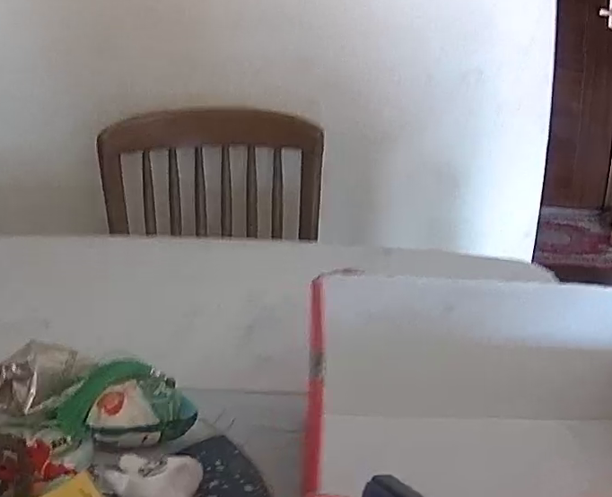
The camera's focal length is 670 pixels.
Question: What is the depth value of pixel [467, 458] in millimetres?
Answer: 434

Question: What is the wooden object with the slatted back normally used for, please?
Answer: Sitting on.

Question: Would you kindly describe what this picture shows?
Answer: A pale table holds a pile of colourful packets on the left and an open box with a red edge and white interior on the right, with a brown slatted chair behind it against a plain wall.

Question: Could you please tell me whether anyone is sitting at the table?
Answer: No, nobody is.

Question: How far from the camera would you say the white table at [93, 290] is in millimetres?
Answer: 651

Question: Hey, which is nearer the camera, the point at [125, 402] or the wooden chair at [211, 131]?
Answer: point at [125, 402]

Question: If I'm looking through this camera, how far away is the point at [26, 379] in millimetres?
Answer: 438

